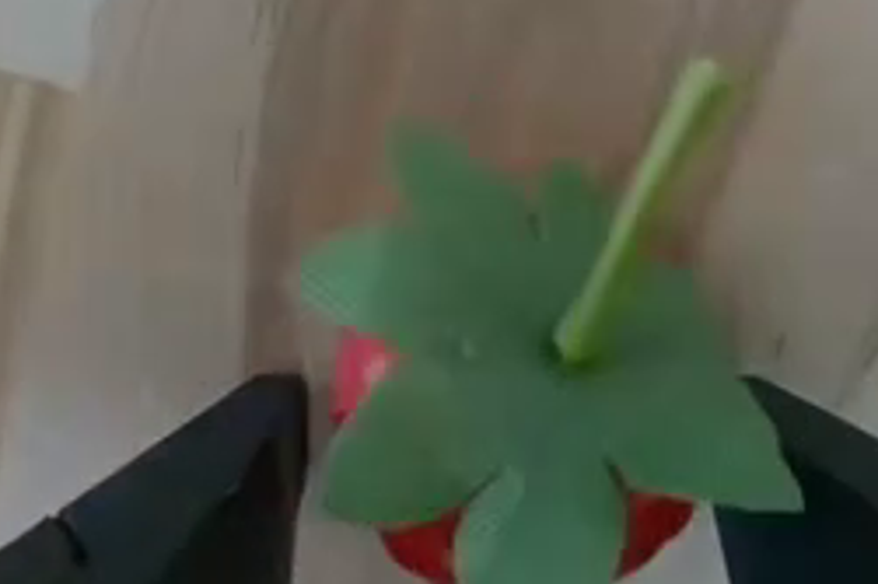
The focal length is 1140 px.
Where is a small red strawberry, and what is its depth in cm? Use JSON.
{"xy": [515, 438], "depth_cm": 8.7}
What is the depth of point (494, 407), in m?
0.088
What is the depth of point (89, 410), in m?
0.109
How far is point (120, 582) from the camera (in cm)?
6.5
